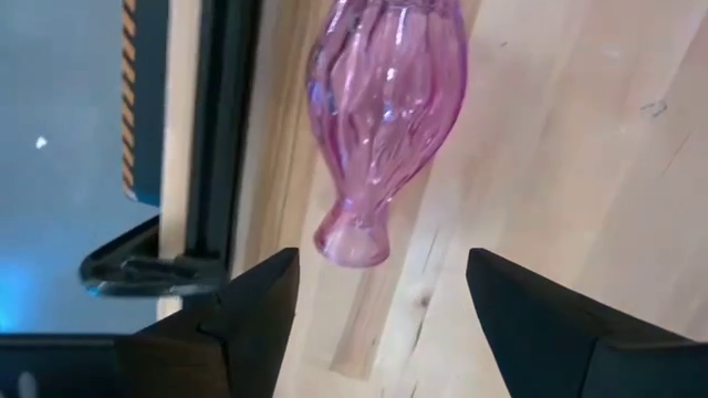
Q1. pointing line of jaws within 3 cm of the ribbed pink vase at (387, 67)
A1. No

Q2. How far ahead, along the approach direction, is the ribbed pink vase from the gripper fingers?
A2. About 3.0 cm

